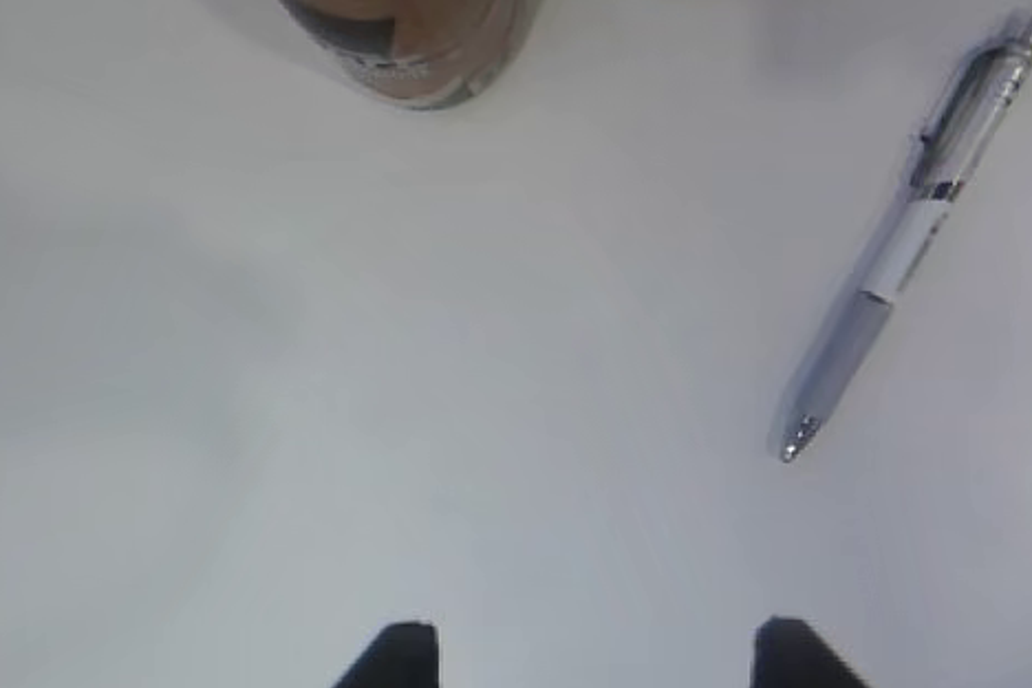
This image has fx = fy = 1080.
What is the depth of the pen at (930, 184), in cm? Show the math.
True size ≈ 14.1 cm
Edges: (787, 432), (1030, 14)
Size in the image = √((1030 - 787)² + (432 - 14)²) = 484 px
Depth = focal length · true size / size in the image = 1080 · 14.1 / 484 = 31.5 cm
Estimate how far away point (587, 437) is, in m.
0.336
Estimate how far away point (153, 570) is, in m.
0.346
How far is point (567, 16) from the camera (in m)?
0.326
